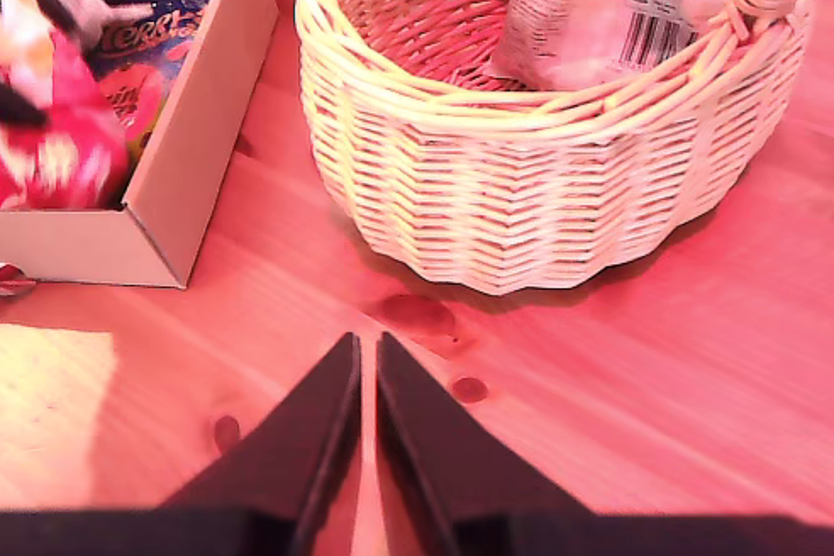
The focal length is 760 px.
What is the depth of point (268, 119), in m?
0.420
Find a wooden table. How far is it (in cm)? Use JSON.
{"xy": [616, 395], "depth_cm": 29.6}
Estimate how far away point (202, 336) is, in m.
0.343
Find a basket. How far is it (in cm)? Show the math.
Pixel: (480, 177)
Edge pixels: (300, 39), (807, 39)
Size in pixels = 807 - 300 = 507 px
Physical size: about 17.6 cm
Distance from the camera = focal length * physical size / size in pixels = 760 * 17.6 / 507 = 26.4 cm
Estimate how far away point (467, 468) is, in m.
0.086
